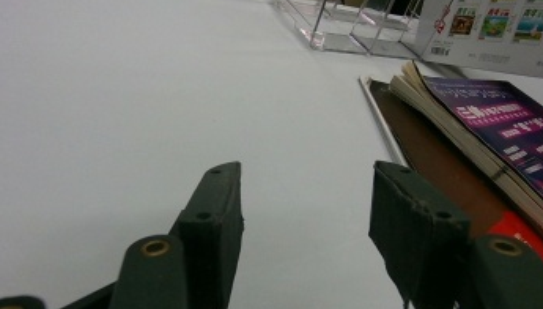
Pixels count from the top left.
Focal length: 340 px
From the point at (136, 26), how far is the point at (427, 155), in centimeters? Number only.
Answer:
26.7
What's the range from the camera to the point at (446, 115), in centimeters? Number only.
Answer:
27.2
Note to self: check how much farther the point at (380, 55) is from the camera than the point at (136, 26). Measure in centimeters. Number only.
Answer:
10.3
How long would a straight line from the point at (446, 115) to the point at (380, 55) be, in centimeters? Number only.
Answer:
16.2
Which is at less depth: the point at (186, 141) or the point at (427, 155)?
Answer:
point at (186, 141)
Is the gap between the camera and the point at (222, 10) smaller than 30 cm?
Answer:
no
